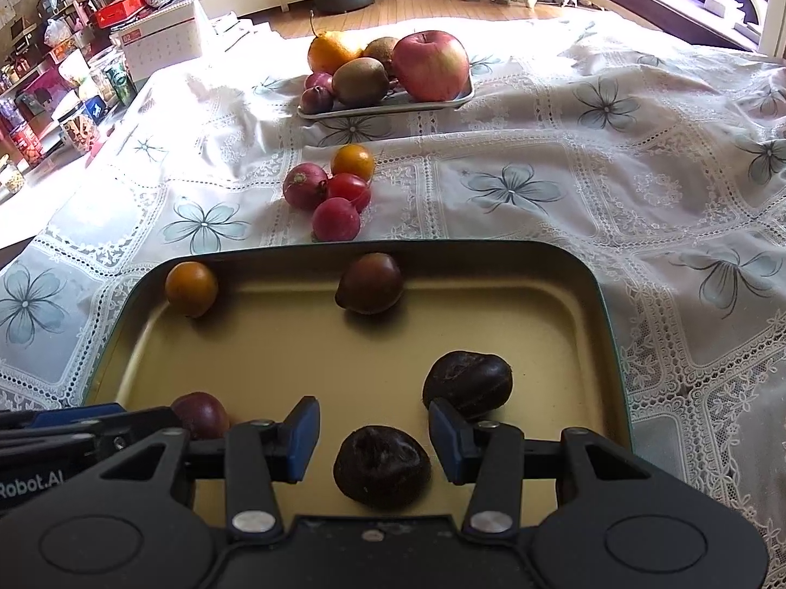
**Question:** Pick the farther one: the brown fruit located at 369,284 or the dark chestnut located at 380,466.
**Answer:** the brown fruit

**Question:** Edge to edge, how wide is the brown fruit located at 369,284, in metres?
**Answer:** approximately 0.038 m

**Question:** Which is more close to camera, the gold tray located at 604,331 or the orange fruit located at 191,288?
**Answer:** the gold tray

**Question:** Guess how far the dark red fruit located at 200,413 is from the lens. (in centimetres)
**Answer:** approximately 20.1 cm

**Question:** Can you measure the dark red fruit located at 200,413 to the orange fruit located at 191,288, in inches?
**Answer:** approximately 3.7 in

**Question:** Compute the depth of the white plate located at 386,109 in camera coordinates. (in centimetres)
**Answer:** approximately 37.5 cm

